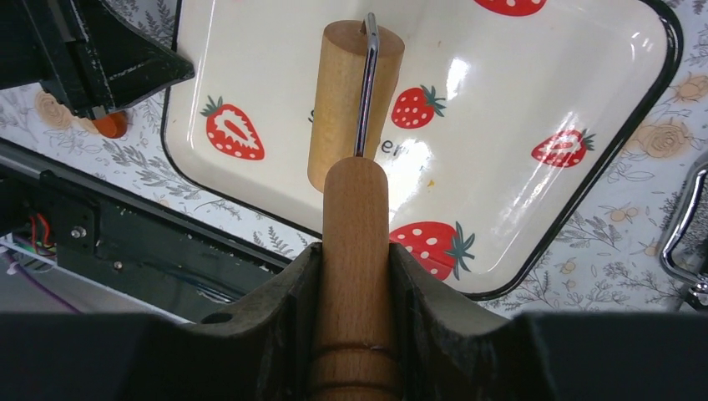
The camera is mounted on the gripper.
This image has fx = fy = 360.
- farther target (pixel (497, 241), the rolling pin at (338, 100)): pixel (497, 241)
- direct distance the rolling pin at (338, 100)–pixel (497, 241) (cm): 22.3
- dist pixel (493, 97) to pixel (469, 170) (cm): 6.2
